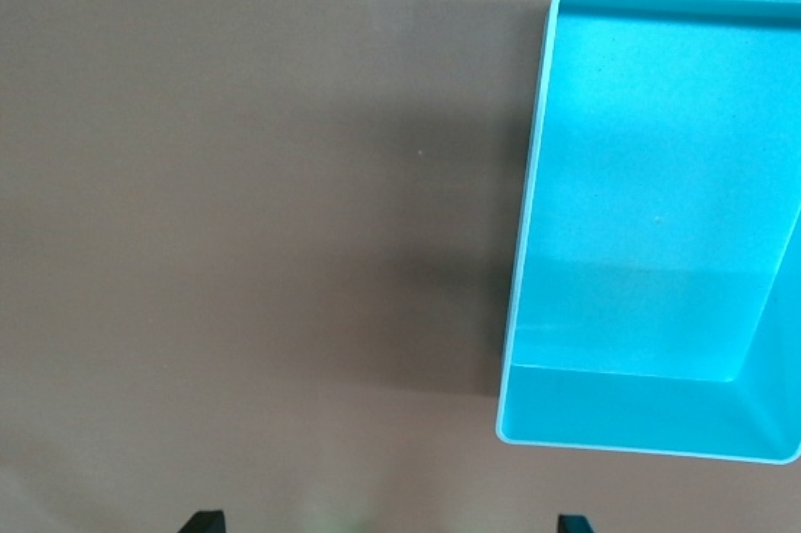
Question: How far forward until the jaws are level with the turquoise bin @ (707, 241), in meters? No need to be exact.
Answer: Approximately 0.31 m

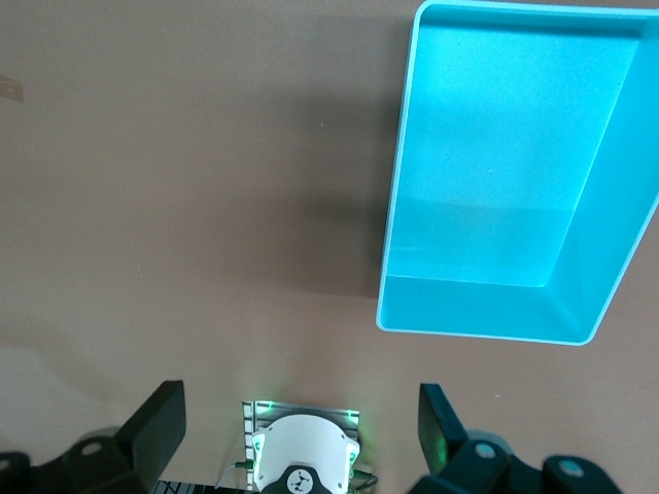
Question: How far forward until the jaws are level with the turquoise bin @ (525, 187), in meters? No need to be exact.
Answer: Approximately 0.31 m

